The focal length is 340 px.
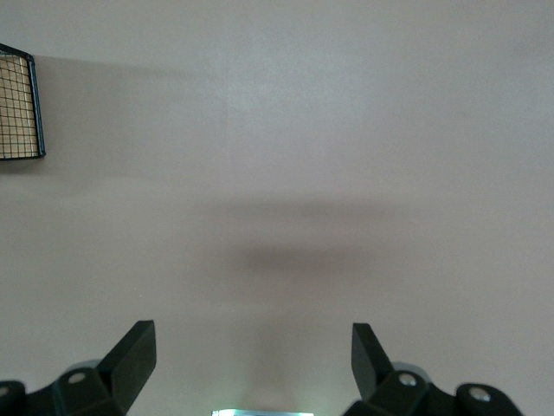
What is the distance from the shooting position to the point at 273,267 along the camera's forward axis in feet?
1.880

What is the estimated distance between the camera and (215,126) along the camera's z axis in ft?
1.735

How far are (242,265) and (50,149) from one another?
0.368 metres

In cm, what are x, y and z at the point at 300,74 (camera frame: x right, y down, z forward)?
(3.3, -20.6, 51.0)

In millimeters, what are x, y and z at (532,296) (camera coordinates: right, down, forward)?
(439, 151, 574)

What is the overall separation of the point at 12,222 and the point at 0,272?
0.321 feet

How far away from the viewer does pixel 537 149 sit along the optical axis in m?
0.525

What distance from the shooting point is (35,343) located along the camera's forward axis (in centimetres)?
61.1

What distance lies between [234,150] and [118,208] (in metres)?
0.220

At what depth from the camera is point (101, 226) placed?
0.566m

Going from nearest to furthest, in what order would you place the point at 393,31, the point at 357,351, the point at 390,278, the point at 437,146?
the point at 357,351
the point at 393,31
the point at 437,146
the point at 390,278

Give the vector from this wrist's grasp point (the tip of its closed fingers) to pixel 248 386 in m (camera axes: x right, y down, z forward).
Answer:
(-0.047, 0.269, 0.455)

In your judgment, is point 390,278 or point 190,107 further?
point 390,278

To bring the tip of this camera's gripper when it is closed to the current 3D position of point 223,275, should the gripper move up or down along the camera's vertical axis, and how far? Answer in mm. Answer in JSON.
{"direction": "down", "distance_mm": 54}

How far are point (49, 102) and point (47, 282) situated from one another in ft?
1.015

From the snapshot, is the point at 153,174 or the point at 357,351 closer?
the point at 357,351

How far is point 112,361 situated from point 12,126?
1.765 ft

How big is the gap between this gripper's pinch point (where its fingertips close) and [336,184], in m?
0.406

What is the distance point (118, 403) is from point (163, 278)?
487 millimetres

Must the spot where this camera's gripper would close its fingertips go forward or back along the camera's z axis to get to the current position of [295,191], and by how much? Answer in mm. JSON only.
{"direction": "forward", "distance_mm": 383}

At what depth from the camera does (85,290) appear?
589mm

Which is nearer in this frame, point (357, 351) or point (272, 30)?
point (357, 351)

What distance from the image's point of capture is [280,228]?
0.559 m

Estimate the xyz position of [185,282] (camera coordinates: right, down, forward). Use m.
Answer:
(-0.163, 0.126, 0.582)

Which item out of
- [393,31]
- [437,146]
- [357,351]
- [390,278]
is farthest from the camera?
[390,278]

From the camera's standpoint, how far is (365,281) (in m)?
0.575

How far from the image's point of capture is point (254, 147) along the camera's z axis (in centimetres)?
53.4
